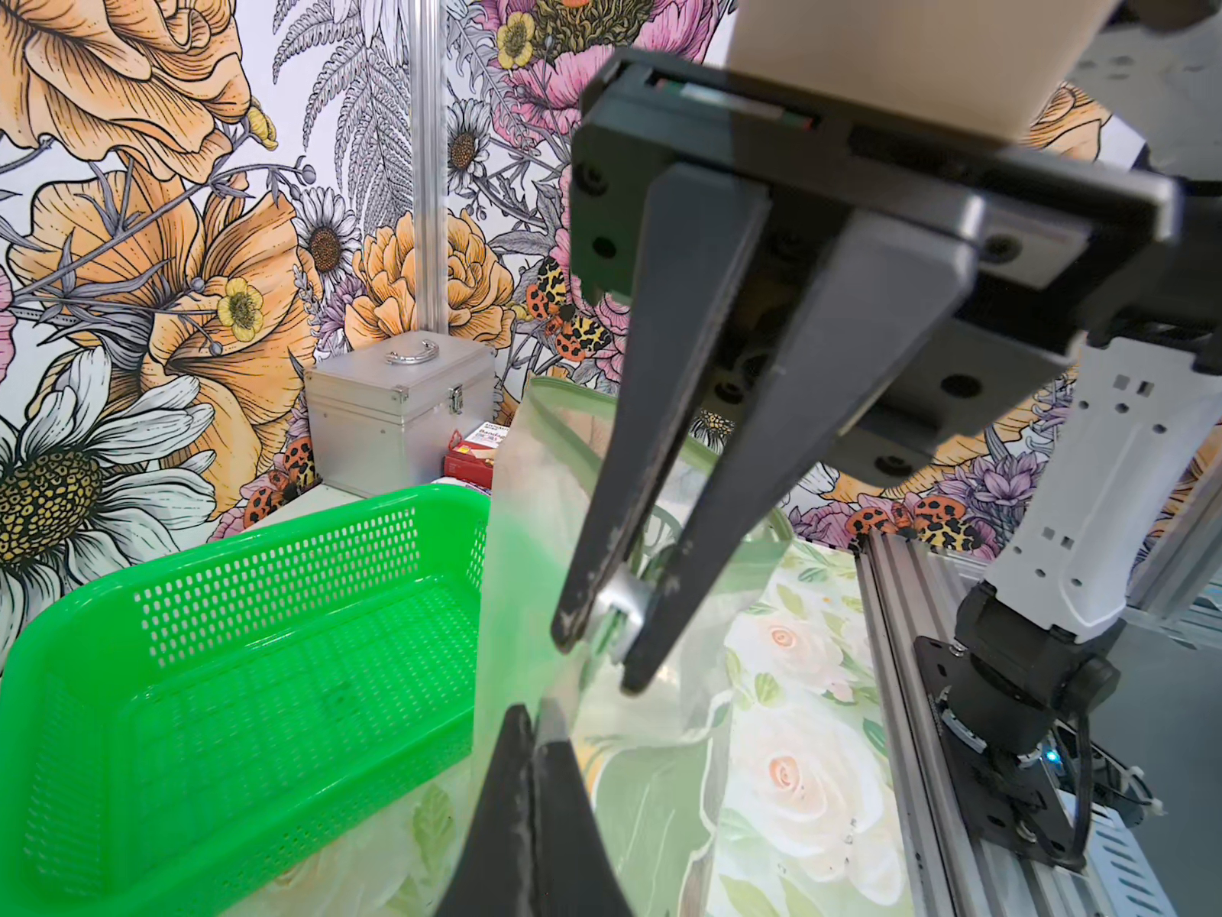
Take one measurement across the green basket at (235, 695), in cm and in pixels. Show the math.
Real span ≈ 24.6 cm
Edges: (181, 552), (279, 873)
Apparent span = √((279 - 181)² + (873 - 552)²) = 336 px
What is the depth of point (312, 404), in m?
0.697
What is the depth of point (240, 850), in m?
0.265
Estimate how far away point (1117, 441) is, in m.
0.319
